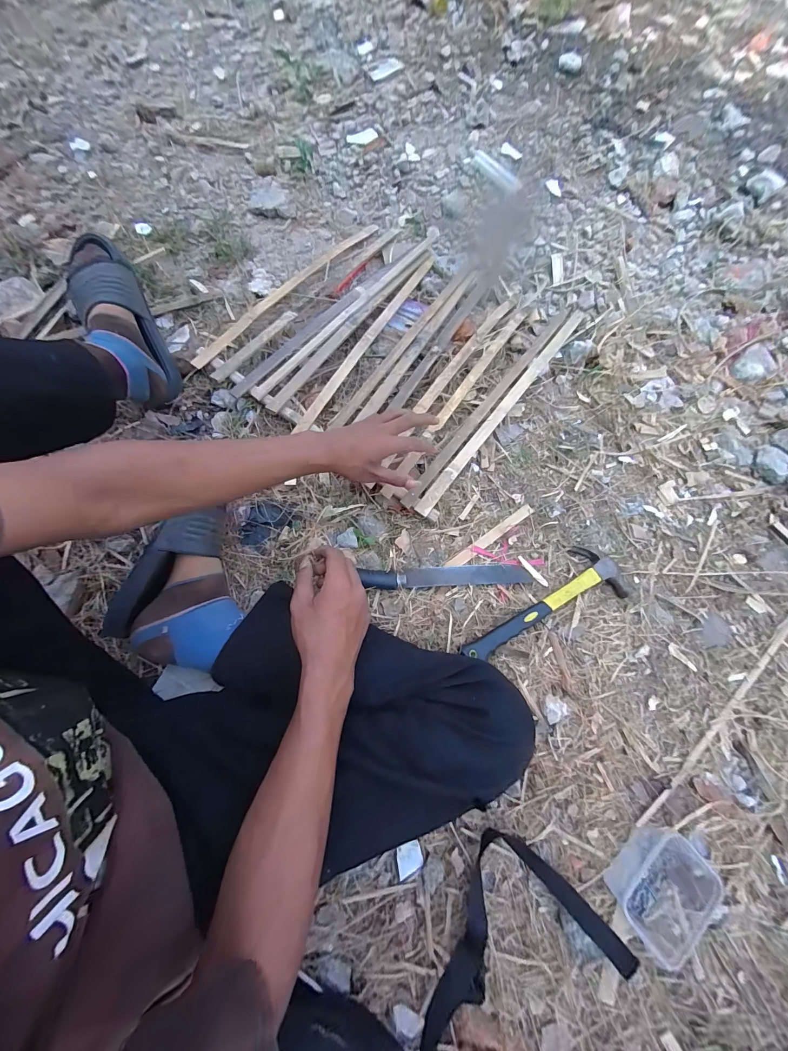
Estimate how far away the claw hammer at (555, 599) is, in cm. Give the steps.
Edge pixels: (459, 650), (622, 578)
Real size parallel to the image plane ~ 24.9 cm
Size in the image = sqrt((622 - 459)**2 + (650 - 578)**2) = 178 px
Focal length ~ 350 px
Distance from the camera = focal length * real size / size in the image = 350 * 24.9 / 178 = 49.0 cm
